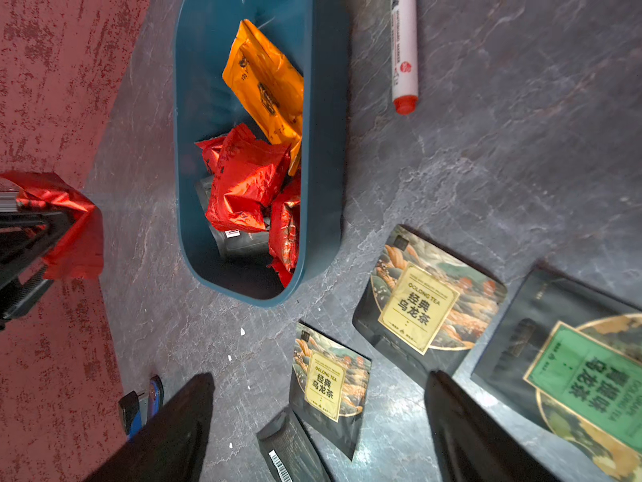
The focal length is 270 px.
If this scene were split into depth-ordered layers for compositing, would the layer for the red-and-white marker pen at x=407, y=22 sit below the layer for the barcode at x=273, y=456? Return JSON. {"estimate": "no"}
When pixel columns are numbered from the right, which object has the smaller column index, the red-and-white marker pen at x=407, y=22 or the barcode at x=273, y=456? Return JSON. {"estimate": "the red-and-white marker pen"}
Suppose a pointer is wrongly resting on the red-and-white marker pen at x=407, y=22 instead of the barcode at x=273, y=456. To fix it, should it slide right or left in the picture? Return JSON. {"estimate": "left"}
If the next step is backing off from the orange packet at x=265, y=82, which way, right or left in the camera image, should the gripper head? Return JSON. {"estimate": "right"}
If the photo were read like a map with north at the top, which of the orange packet at x=265, y=82 or the barcode at x=273, y=456 would be further south? Return JSON. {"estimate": "the barcode"}
If the photo is trimmed a little at a time from the top, which of the orange packet at x=265, y=82 or the barcode at x=273, y=456 gets cut off first? Return JSON. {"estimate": "the orange packet"}
